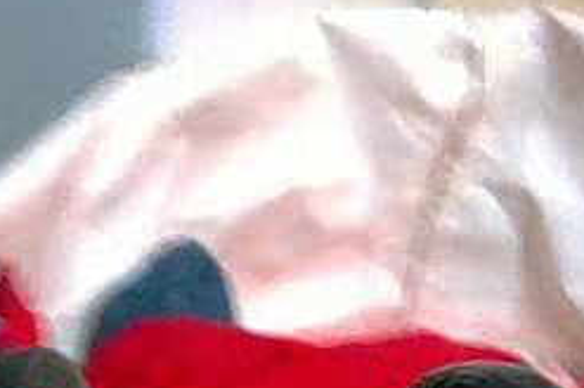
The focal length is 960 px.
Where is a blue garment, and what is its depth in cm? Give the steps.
Position in the image: (183, 282)
Opposite edges: (102, 303), (224, 277)
Apparent size = √((224 − 102)² + (303 − 277)²) = 125 px
Actual size ≈ 5.2 cm
Depth = focal length × actual size / apparent size = 960 × 5.2 / 125 = 39.9 cm
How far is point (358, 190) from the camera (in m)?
0.487
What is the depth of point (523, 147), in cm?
47.3
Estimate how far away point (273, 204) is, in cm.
46.7
